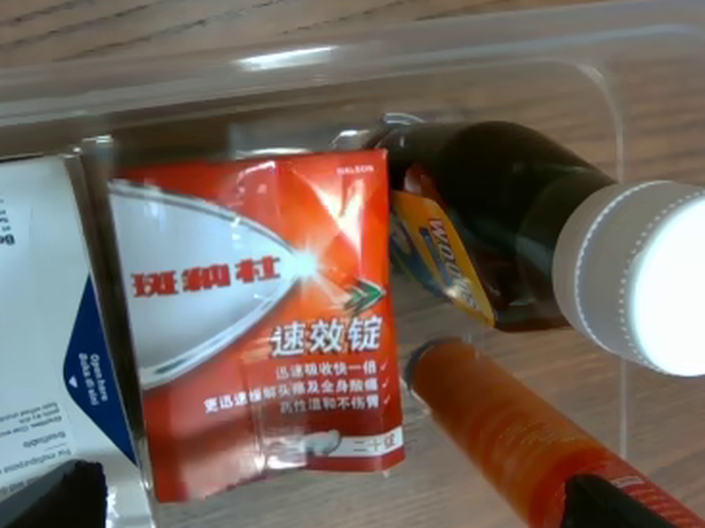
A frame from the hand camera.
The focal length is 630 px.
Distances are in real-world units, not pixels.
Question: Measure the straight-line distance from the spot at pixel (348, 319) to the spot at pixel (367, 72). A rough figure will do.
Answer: 8 cm

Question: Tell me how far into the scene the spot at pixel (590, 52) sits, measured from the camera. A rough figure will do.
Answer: 21 cm

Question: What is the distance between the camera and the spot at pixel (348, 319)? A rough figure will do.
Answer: 16 cm

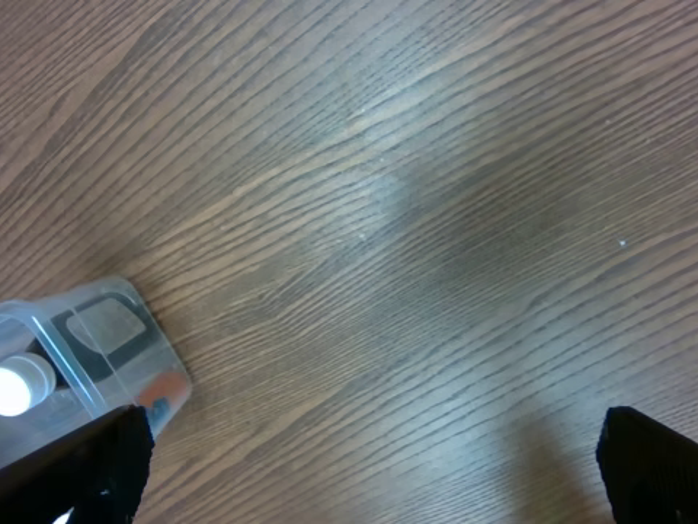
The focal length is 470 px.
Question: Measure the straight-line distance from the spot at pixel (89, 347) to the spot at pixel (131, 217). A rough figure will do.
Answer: 10 cm

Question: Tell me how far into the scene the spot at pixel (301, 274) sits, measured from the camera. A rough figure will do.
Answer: 34 cm

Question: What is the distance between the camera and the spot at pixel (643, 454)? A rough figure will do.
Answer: 8 cm

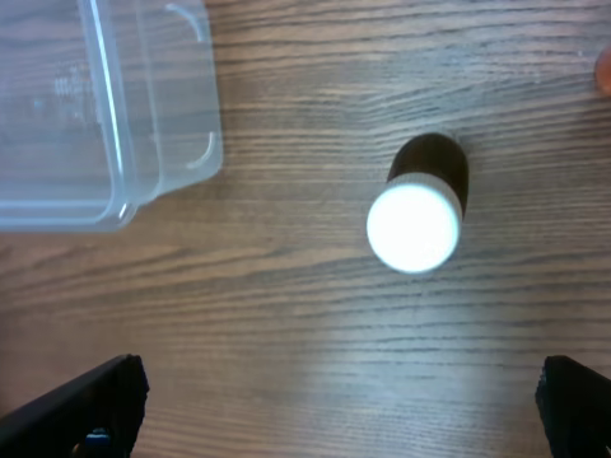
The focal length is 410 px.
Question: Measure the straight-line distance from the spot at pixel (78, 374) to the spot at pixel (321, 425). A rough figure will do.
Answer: 23 cm

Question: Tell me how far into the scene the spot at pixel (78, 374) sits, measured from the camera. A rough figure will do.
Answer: 38 cm

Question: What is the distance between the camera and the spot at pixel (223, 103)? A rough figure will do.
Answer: 26 cm

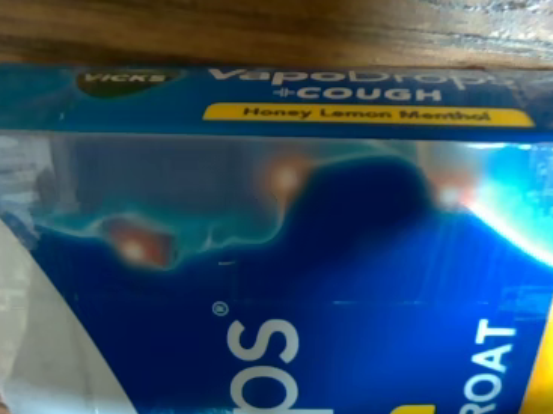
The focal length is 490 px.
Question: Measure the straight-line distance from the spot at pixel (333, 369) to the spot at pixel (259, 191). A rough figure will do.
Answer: 2 cm

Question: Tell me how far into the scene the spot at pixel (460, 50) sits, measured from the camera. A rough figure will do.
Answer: 6 cm

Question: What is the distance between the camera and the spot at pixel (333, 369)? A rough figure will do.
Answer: 5 cm

